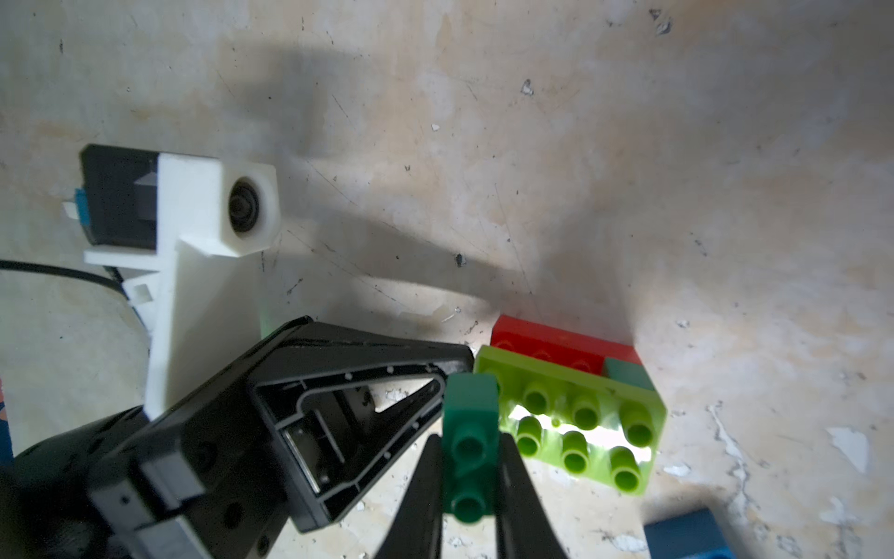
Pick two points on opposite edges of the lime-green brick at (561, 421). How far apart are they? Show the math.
True size ≈ 3.2 cm
Edges: (550, 463), (576, 369)
Size in pixels = √((576 − 550)² + (463 − 369)²) = 98 px
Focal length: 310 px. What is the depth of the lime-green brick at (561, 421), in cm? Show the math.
Distance = focal length × true size ÷ size in pixels = 310 × 3.2 ÷ 98 = 10.1 cm
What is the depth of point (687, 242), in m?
0.132
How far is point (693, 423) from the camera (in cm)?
14.1
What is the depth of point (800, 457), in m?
0.131
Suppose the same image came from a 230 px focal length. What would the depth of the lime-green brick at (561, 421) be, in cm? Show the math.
Distance = focal length × true size ÷ size in pixels = 230 × 3.2 ÷ 98 = 7.5 cm
